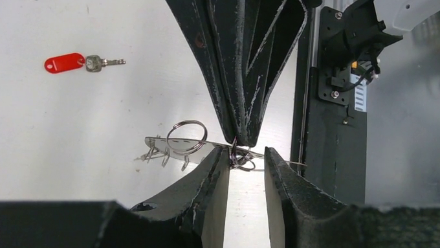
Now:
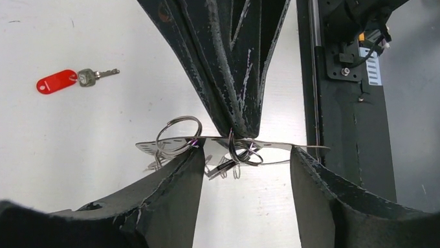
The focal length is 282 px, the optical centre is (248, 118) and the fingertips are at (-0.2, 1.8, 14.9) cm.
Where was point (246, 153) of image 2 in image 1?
[242, 159]
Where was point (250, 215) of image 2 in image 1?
[228, 215]
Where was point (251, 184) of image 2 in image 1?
[233, 186]
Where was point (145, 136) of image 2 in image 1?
[141, 127]
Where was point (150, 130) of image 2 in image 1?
[146, 122]
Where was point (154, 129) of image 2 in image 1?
[150, 122]
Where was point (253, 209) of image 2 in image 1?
[231, 209]
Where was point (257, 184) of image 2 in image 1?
[239, 187]
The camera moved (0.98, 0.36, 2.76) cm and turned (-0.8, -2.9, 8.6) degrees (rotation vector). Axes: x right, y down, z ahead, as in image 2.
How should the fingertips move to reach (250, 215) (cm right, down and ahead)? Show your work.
Match in image 1: (228, 215)
Lens distortion: small
With the camera's turn undone = (228, 215) rotated by (0.8, 2.9, -8.6) degrees = (257, 211)
Disparity in x = 257 - 250 = 7 px, too small to triangulate
Depth ≈ 39.1 cm
Right of the camera = (x - centre x) * depth / focal length = (250 - 248) * 39.1 / 282 = 0.3 cm
Down from the camera = (y - centre y) * depth / focal length = (215 - 118) * 39.1 / 282 = 13.4 cm
Offset = (right, down, depth) - fingertips = (0.3, 13.4, 39.1) - (-0.2, 1.8, 14.9) = (0.5, 11.6, 24.2) cm
Between the fingers? no
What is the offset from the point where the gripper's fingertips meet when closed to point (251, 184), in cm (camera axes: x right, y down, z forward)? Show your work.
Match in image 1: (233, 186)
Lens distortion: small
With the camera's turn undone = (233, 186) rotated by (0.8, 2.9, -8.6) degrees = (257, 182)
Disparity in x = 257 - 251 = 6 px, too small to triangulate
Depth ≈ 40.1 cm
Right of the camera = (x - centre x) * depth / focal length = (251 - 248) * 40.1 / 282 = 0.4 cm
Down from the camera = (y - centre y) * depth / focal length = (184 - 118) * 40.1 / 282 = 9.4 cm
Offset = (right, down, depth) - fingertips = (0.4, 9.4, 40.1) - (-0.2, 1.8, 14.9) = (0.6, 7.6, 25.2) cm
Between the fingers? no
